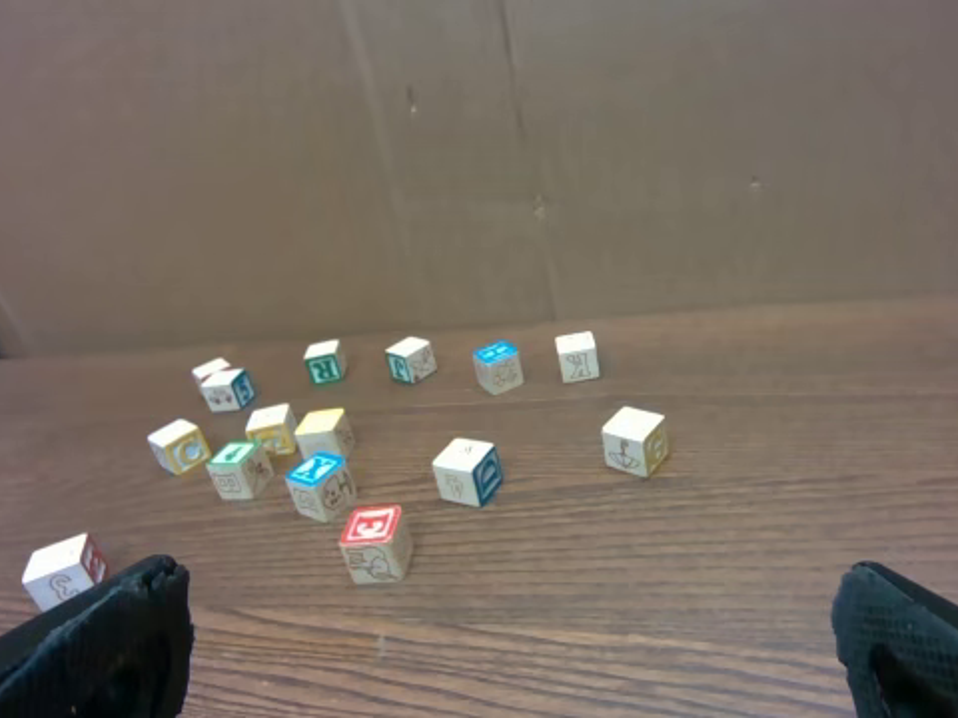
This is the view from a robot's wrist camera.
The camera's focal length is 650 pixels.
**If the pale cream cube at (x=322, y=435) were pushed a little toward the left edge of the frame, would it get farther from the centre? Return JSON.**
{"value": "yes"}

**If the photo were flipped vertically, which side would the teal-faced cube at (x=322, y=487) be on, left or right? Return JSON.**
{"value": "left"}

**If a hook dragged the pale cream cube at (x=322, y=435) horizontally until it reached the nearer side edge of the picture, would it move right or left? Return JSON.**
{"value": "left"}

